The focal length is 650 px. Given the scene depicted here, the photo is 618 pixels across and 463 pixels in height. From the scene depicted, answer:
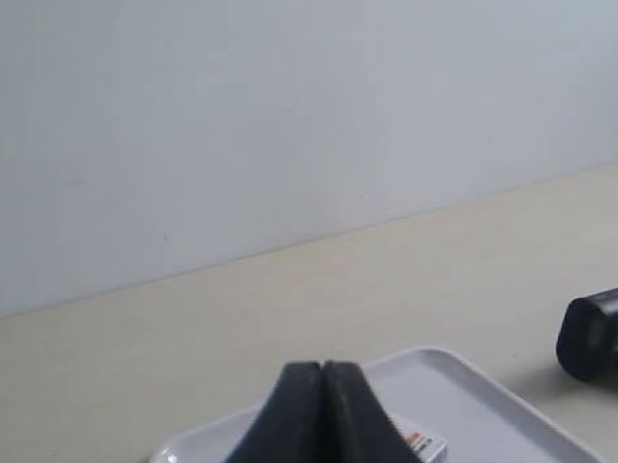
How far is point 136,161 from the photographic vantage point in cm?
64.6

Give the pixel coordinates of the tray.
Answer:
(524, 445)

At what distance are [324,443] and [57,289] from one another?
61.1cm

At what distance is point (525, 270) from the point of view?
0.707 metres

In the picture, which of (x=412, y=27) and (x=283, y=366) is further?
(x=412, y=27)

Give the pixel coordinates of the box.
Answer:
[426,447]

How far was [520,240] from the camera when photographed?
782 millimetres

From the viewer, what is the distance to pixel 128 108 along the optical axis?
24.53 inches

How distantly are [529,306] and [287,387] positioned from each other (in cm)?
57.4

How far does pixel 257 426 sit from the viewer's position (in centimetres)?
9.1

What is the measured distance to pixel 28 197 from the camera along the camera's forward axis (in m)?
0.607

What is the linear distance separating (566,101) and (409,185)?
287 mm

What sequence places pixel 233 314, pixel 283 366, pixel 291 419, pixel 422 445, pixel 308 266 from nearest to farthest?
pixel 291 419 < pixel 422 445 < pixel 283 366 < pixel 233 314 < pixel 308 266

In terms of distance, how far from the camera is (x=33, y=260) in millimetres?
632

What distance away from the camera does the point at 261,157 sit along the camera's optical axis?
71.6 cm

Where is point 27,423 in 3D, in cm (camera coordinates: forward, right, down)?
(49.6, -21.0, 14.3)

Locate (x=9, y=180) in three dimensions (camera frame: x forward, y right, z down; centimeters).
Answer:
(59.3, -26.6, -4.6)

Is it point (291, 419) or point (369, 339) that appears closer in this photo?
point (291, 419)

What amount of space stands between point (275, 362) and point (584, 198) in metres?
0.559
